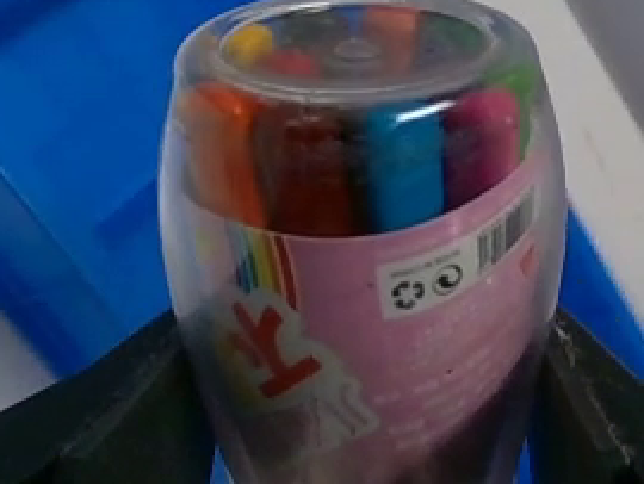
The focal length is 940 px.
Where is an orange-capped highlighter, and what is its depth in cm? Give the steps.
Location: (215, 113)
Endpoints: (216, 81), (225, 214)
Apparent span = √((225 - 216)² + (214 - 81)²) = 133 px
Physical span ≈ 1.5 cm
Distance = focal length × physical span / apparent span = 940 × 1.5 / 133 = 10.6 cm
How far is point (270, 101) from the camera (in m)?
0.099
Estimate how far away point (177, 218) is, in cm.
11.2
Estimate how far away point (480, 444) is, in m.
0.122
